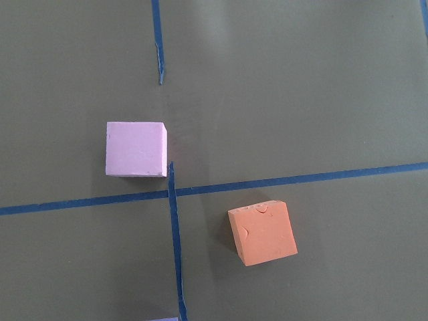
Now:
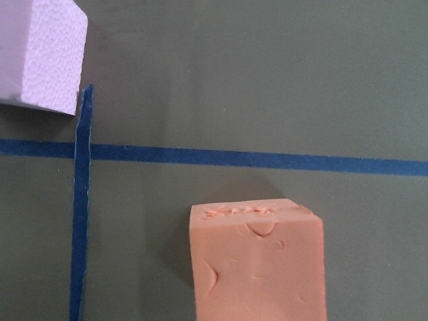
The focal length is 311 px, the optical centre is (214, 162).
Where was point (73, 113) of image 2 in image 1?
[166, 176]
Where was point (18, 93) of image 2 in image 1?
[161, 172]
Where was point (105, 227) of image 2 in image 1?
[188, 228]
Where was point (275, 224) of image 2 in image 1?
[267, 207]
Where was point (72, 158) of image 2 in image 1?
[167, 197]
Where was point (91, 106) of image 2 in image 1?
[173, 171]
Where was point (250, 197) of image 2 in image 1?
[254, 202]
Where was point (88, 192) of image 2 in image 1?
[177, 212]
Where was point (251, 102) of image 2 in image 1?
[247, 157]
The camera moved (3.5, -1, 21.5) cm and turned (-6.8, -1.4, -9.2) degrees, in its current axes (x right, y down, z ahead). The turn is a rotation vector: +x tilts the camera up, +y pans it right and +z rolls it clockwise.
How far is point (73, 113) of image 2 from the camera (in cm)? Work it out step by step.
Same point in image 1: (166, 176)
Lens distortion: small
With the camera's turn undone = (166, 176) rotated by (6.8, 1.4, 9.2) degrees = (175, 132)
Disparity in x = 175 - 73 = 102 px
Pixels from centre = 175 - 214 = -39 px
Depth = (focal length · move right - pixels from centre · move ahead) / disparity = (311 · 3.5 - (-39) · 21.5) / 102 = (1088.5 - (-838.5)) / 102 = 1927 / 102 = 18.9 cm
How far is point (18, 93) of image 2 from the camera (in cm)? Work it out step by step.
Same point in image 1: (161, 172)
Lens distortion: small
With the camera's turn undone = (161, 172) rotated by (6.8, 1.4, 9.2) degrees = (171, 127)
Disparity in x = 171 - 18 = 153 px
Pixels from centre = 171 - 214 = -43 px
Depth = (focal length · move right - pixels from centre · move ahead) / disparity = (311 · 3.5 - (-43) · 21.5) / 153 = (1088.5 - (-924.5)) / 153 = 2013 / 153 = 13.2 cm
